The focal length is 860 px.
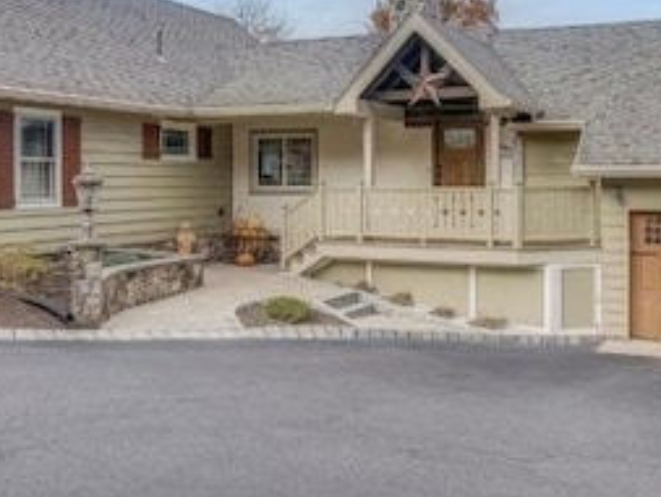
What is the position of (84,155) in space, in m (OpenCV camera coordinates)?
(-4.47, -1.75, 16.19)

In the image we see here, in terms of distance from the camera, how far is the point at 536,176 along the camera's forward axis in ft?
53.8

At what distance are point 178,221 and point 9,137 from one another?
4.65 metres

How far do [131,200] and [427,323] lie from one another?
6.54 metres

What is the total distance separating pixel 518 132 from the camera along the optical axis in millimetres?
16031

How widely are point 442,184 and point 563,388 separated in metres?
8.07

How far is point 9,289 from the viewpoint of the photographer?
13622mm

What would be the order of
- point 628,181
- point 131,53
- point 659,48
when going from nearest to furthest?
point 628,181, point 659,48, point 131,53

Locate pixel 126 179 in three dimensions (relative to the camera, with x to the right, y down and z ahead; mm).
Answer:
(-3952, -1403, 17264)

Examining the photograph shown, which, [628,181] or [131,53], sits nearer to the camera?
[628,181]

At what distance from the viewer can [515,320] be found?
50.1 ft

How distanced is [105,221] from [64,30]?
3.91m

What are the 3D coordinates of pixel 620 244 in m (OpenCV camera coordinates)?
(4.51, -0.07, 13.07)

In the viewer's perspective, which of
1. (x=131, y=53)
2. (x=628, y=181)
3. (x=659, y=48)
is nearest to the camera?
(x=628, y=181)

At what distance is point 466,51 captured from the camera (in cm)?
1494

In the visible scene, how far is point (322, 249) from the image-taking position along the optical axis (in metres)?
16.4

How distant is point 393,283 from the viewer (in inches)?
638

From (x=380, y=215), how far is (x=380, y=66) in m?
2.73

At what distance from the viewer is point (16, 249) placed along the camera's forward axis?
14.5 metres

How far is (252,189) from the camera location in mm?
19782

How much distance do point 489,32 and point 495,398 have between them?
12.2 meters
